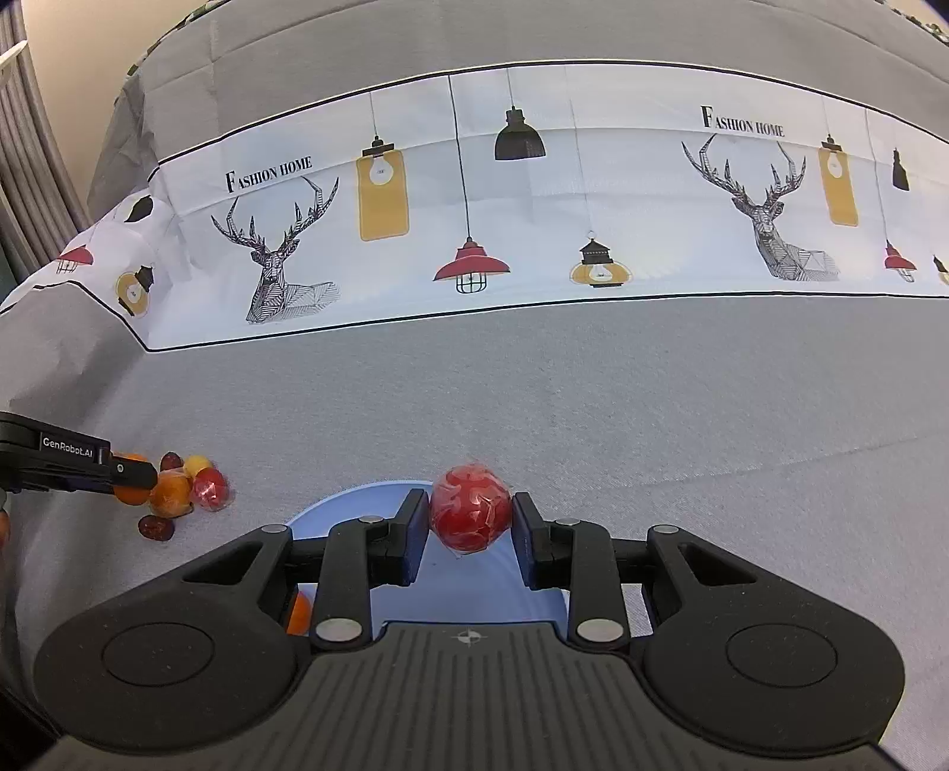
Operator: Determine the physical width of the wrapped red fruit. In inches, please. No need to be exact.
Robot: 1 in
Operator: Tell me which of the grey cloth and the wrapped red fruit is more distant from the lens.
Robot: the grey cloth
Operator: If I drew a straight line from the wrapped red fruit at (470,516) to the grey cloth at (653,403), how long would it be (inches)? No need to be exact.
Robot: 9 in
